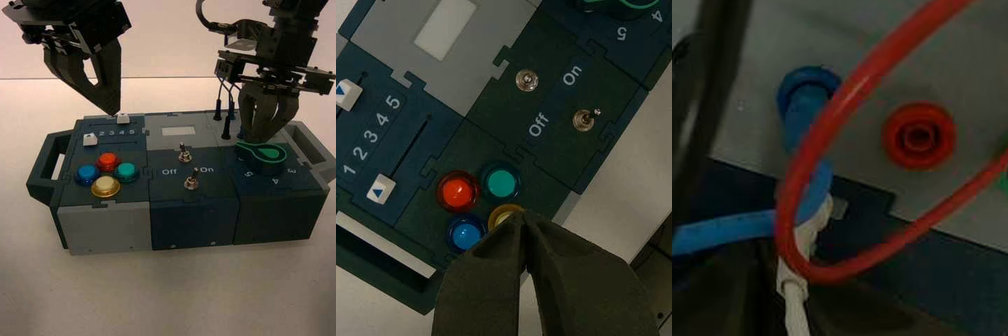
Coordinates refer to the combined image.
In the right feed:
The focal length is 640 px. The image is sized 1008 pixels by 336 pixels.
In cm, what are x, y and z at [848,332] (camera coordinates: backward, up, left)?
(-9.0, -2.3, -0.1)

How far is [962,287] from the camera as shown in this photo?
0.493ft

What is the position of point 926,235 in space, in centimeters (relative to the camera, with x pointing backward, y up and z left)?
(-14.4, -1.5, -1.8)

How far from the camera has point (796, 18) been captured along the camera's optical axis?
0.121 m

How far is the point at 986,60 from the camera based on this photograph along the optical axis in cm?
12.3

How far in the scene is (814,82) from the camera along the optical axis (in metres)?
0.125

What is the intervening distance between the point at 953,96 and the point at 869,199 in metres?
0.029

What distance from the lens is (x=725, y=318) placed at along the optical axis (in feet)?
0.306

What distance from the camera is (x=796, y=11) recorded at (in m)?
0.120

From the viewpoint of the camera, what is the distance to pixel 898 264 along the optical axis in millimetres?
149

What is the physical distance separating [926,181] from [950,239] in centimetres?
1.6

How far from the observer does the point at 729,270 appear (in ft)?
0.373

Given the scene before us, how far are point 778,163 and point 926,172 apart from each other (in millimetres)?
31

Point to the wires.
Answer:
(929,14)
